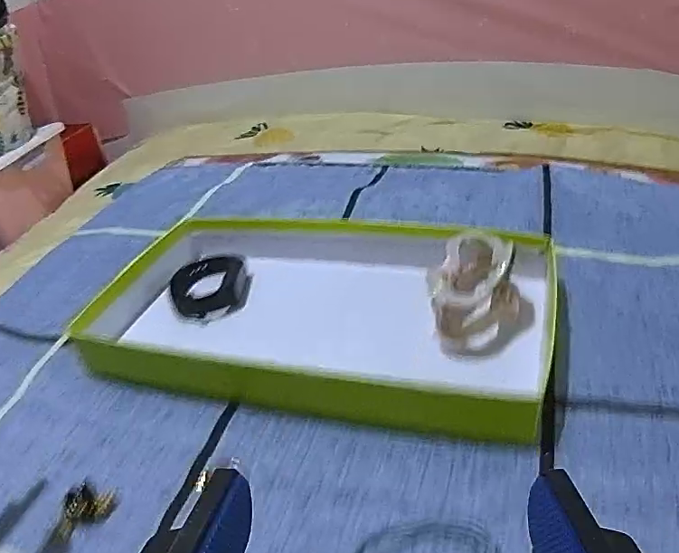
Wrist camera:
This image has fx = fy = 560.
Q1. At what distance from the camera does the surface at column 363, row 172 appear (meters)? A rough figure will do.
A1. Looks like 0.55 meters.

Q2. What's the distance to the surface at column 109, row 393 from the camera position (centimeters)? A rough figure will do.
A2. Estimated at 31 centimeters.

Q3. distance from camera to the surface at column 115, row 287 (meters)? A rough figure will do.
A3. About 0.36 meters from the camera.

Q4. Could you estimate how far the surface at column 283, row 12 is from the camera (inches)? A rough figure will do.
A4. Roughly 57 inches from the viewpoint.

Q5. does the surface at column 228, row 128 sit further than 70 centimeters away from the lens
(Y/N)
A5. Y

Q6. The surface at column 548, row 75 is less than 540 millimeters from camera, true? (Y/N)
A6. N

